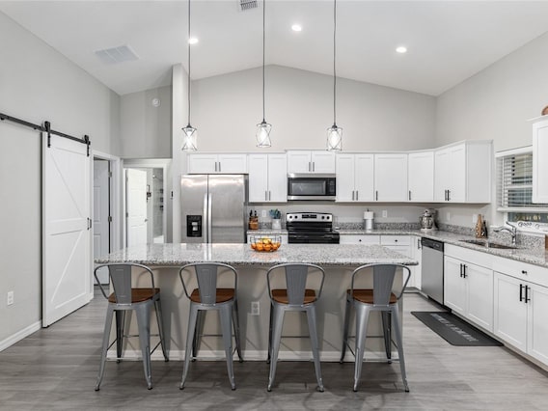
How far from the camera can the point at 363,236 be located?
5663 millimetres

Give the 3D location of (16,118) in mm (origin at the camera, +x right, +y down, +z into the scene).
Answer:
(-2611, -886, 3515)

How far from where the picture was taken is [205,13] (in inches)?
166

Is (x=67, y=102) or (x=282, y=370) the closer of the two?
(x=282, y=370)

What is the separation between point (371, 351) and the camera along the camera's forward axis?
320 cm

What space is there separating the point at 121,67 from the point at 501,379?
5630mm

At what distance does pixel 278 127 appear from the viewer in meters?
6.20

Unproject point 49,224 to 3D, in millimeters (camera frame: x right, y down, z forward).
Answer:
(-2576, 216, 3987)

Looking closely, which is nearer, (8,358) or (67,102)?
(8,358)

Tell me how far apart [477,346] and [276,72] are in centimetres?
498

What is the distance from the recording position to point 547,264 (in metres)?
2.82

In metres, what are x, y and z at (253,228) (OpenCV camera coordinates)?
(-0.35, 0.38, 5.95)

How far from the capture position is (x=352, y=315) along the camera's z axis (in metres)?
3.20

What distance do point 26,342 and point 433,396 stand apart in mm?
3758

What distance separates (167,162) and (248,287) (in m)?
3.60

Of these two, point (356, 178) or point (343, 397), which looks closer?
point (343, 397)

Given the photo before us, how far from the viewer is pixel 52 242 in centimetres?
405

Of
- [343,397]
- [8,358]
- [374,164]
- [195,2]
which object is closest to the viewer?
[343,397]

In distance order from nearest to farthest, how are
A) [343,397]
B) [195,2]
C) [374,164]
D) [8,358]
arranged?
[343,397]
[8,358]
[195,2]
[374,164]

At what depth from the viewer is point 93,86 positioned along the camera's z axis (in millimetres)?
5064

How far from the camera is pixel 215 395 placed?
2.60 meters

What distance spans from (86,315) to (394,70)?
18.2 feet

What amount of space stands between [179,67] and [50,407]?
467 centimetres
